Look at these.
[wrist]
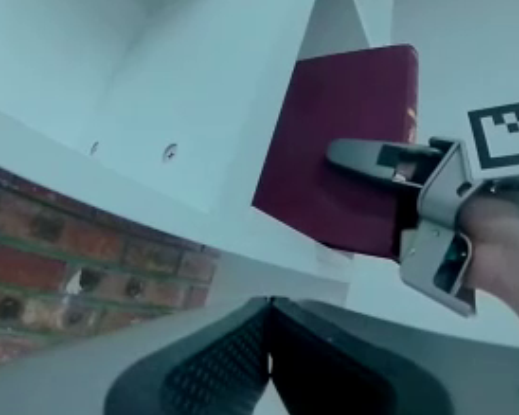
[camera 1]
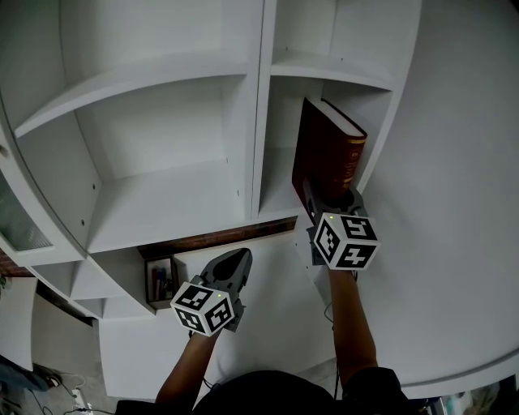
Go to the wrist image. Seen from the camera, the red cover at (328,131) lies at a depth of 284 mm.
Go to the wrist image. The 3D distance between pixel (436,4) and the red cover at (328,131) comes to 962 mm.
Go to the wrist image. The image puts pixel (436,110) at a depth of 679 mm.
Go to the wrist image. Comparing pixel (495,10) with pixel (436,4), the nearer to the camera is pixel (495,10).
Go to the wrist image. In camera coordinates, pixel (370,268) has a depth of 677 mm.
